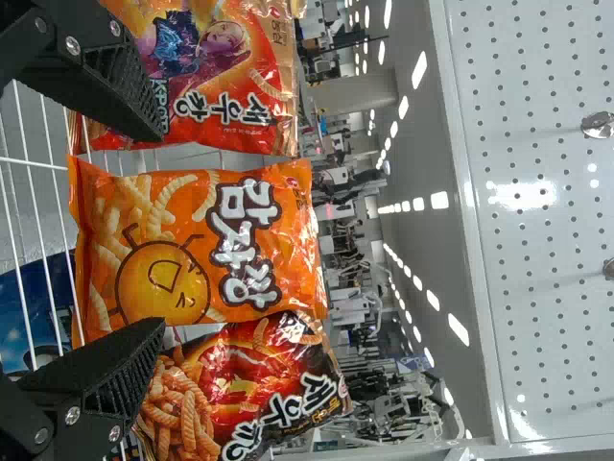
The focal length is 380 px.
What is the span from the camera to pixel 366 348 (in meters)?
6.11

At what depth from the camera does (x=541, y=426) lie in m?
0.39

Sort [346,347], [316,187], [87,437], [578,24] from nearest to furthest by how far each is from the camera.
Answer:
[87,437] < [578,24] < [316,187] < [346,347]

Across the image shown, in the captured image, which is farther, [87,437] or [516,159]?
[516,159]

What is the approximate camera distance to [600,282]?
377mm

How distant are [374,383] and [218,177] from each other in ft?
11.58

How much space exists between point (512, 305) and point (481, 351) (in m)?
0.06

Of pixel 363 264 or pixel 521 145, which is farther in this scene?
pixel 363 264

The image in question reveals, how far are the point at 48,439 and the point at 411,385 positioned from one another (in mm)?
3990

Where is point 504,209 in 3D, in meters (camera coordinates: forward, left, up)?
(0.383, -0.196, 0.019)

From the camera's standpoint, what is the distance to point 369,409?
3117mm

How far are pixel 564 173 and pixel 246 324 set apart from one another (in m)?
0.35

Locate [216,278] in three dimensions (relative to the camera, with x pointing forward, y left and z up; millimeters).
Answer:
(337, 84, -44)

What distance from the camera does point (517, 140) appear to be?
378 millimetres

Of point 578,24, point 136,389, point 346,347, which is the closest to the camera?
point 136,389

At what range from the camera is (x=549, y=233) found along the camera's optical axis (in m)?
0.38

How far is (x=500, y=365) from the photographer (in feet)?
1.29

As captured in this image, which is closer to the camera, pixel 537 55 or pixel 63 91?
pixel 63 91

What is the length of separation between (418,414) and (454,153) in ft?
11.08

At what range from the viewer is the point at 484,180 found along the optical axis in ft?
1.26

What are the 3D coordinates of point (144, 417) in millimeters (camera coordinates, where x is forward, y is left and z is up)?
(334, 149, -169)

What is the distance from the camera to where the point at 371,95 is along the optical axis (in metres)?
6.26

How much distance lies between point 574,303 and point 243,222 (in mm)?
343
